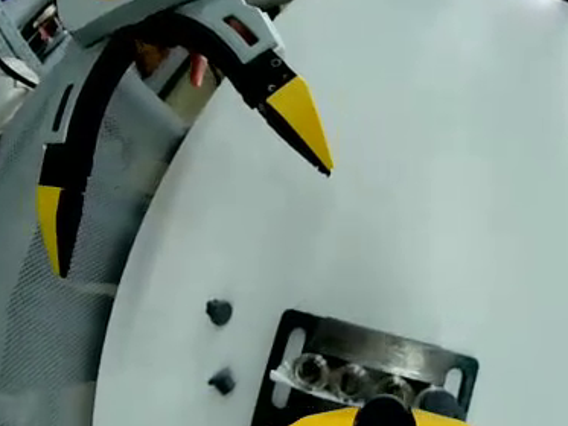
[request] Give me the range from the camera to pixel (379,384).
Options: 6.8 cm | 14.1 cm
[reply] 14.1 cm
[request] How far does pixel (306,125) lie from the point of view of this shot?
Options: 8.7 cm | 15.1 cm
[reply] 15.1 cm
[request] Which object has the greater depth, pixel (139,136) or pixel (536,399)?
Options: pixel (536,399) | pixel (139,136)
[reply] pixel (139,136)
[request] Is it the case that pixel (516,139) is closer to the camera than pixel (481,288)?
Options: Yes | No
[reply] No
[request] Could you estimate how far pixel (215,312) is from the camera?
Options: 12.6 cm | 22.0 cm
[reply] 22.0 cm
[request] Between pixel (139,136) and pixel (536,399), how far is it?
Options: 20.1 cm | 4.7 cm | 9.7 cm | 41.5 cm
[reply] 41.5 cm
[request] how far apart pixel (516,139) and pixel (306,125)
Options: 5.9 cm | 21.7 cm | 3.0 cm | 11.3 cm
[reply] 21.7 cm
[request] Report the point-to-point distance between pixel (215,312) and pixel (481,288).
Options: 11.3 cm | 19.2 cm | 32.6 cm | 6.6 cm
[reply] 19.2 cm
